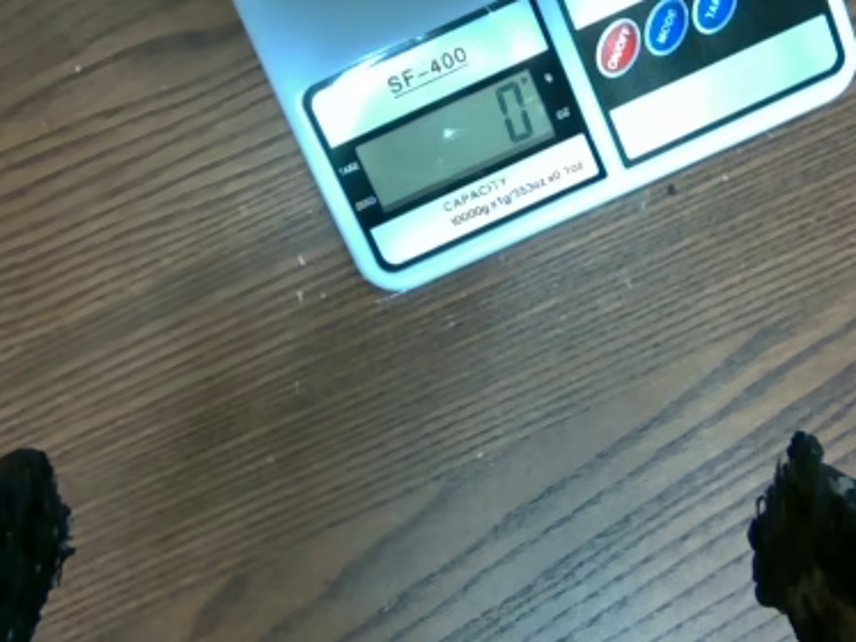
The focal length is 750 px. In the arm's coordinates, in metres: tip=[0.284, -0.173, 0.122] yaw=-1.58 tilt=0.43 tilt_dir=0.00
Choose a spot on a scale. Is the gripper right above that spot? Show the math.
Scale: at (512, 67)
Going straight down, the gripper lands at: (426, 331)
Error right in the image ≈ 0.022 m
Error up in the image ≈ 0.075 m
Image right, in the arm's axes = (cos(yaw), sin(yaw)) = (cos(-1.58), sin(-1.58)) = (-0.009, -1.000)
Image up, in the arm's axes = (-sin(yaw), cos(yaw)) = (1.000, -0.009)
Move = error right × image right + error up × image up = 0.022 × (-0.009, -1.000) + 0.075 × (1.000, -0.009) = (0.075, -0.023) m
Target = tip + move = (0.284, -0.173) + (0.075, -0.023) = (0.359, -0.196) m
Distance to move = √(0.075² + (-0.023)²) = 0.078 m
Lined up (within 0.02 m)? 0.078 ≥ 0.02, so no
